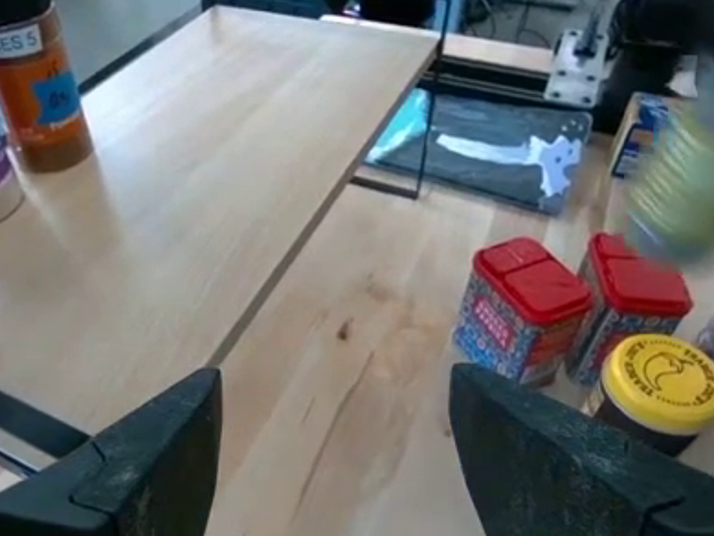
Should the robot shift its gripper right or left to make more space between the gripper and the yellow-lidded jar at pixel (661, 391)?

left

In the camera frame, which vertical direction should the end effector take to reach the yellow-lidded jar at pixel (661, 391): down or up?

down

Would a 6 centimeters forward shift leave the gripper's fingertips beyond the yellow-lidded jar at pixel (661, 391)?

no

